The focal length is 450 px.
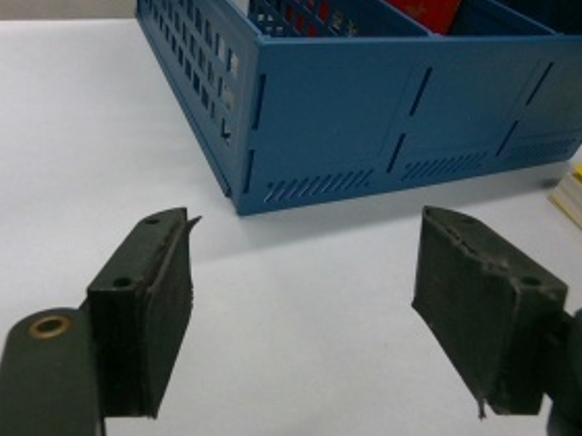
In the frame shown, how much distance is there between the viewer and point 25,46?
0.316m

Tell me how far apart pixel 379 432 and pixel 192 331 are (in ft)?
0.253

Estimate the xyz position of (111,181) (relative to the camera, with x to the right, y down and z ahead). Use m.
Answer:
(-0.093, -0.019, 0.228)

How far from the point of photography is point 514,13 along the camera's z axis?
0.255 m

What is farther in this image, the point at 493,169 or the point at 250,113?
the point at 493,169

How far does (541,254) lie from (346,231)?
0.108 metres

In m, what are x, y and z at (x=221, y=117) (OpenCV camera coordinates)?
(-0.035, -0.051, 0.224)

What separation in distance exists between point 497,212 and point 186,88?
7.93 inches

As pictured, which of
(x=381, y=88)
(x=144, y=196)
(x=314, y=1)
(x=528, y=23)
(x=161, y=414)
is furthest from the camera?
(x=314, y=1)

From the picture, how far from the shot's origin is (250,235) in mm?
217

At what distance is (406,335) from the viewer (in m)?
0.192

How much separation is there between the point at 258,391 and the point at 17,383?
118 millimetres

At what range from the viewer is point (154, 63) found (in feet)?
1.081

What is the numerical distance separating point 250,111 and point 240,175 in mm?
35

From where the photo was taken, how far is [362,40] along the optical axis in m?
0.183

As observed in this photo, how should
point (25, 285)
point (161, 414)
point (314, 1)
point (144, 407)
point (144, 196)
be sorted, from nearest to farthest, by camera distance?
1. point (144, 407)
2. point (161, 414)
3. point (25, 285)
4. point (144, 196)
5. point (314, 1)

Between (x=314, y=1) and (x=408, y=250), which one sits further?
(x=314, y=1)

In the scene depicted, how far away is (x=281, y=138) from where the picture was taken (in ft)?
0.657

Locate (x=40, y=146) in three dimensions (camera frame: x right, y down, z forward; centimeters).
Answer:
(-13.7, -3.9, 23.9)

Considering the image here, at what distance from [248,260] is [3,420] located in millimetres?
157

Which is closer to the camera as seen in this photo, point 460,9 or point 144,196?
point 144,196

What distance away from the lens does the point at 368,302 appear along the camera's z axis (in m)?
0.201

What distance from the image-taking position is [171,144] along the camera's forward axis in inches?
10.25
